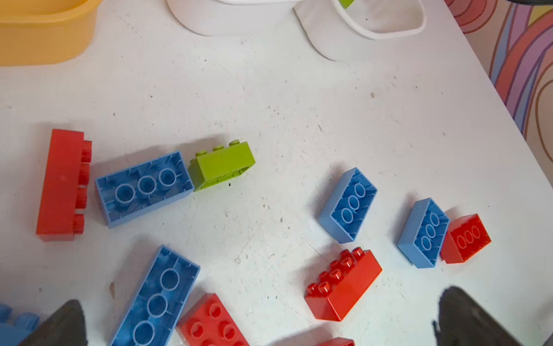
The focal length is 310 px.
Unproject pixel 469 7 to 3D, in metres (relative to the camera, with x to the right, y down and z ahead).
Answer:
(0.380, -0.313, 0.652)

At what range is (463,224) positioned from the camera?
0.388 metres

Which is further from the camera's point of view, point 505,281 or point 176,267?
point 505,281

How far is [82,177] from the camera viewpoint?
19.4 centimetres

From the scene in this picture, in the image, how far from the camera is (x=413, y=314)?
0.339 metres

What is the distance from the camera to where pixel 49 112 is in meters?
0.213

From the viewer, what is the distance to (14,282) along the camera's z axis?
0.592 feet

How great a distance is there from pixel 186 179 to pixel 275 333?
5.25 inches

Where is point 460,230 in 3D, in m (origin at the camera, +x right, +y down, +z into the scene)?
(0.199, 0.057, 0.384)

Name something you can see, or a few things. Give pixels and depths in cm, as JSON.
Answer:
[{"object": "table", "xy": [270, 86], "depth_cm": 33.3}]

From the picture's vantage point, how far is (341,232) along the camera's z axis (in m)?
0.298

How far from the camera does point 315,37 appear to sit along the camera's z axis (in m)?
0.370

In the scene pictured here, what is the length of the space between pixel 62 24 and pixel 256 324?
0.244 meters

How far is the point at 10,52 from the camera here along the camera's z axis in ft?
0.610

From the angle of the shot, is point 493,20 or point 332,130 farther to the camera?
point 493,20

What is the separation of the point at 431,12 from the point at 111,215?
610mm

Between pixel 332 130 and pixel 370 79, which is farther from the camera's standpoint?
pixel 370 79

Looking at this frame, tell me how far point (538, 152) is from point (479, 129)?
0.656ft
